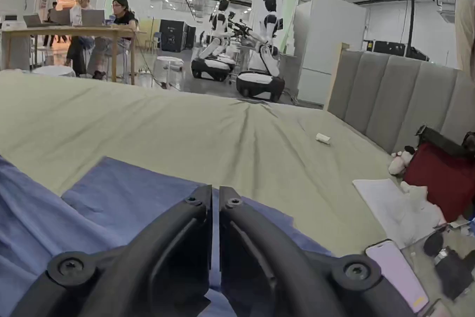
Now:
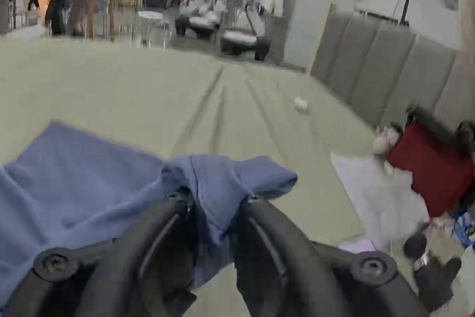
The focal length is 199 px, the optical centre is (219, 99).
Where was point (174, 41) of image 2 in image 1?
[192, 83]
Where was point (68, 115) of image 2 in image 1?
[118, 152]
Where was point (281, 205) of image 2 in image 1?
[318, 223]
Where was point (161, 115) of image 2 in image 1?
[205, 154]
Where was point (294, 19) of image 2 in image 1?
[306, 58]
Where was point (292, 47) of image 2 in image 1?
[305, 85]
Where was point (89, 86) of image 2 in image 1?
[133, 127]
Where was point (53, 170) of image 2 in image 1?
[116, 201]
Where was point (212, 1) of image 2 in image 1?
[225, 44]
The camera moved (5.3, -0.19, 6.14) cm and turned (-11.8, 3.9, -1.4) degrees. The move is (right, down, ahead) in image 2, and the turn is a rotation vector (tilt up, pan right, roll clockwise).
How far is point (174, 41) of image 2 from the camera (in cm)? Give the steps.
Match in image 1: (192, 83)
Lens distortion: small
Without the rotation = (192, 83) rotated by (11.8, -3.9, 1.4) degrees = (178, 39)
Parallax in x = 178 - 174 = 4 px, too small to triangulate
Depth ≈ 296.8 cm
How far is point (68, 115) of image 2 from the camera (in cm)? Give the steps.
Match in image 1: (118, 152)
Lens distortion: too large to triangulate
Depth ≈ 31.4 cm
